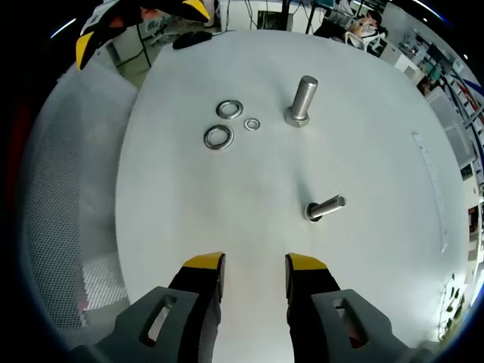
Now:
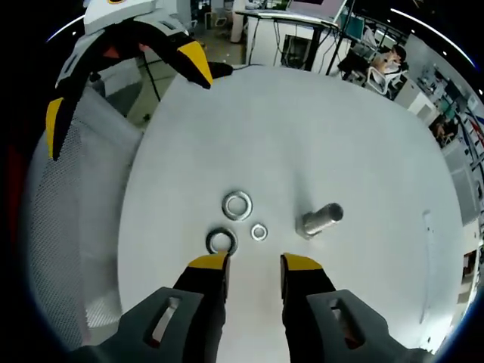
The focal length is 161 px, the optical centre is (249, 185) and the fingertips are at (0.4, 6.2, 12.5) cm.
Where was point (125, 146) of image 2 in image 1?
[122, 99]
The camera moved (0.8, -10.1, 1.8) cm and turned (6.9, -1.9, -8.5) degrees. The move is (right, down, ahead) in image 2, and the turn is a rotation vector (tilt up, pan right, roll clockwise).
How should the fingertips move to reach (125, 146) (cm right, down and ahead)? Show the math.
In image 1: (122, 99)
Lens distortion: too large to triangulate
Depth ≈ 21.0 cm
Right of the camera ≈ -21.4 cm
Down from the camera ≈ -6.7 cm
Offset = (right, down, depth) − fingertips = (-21.4, -6.7, 21.0) − (0.4, 6.2, 12.5) = (-21.8, -12.9, 8.5) cm
Is that point where the fingertips would close? no
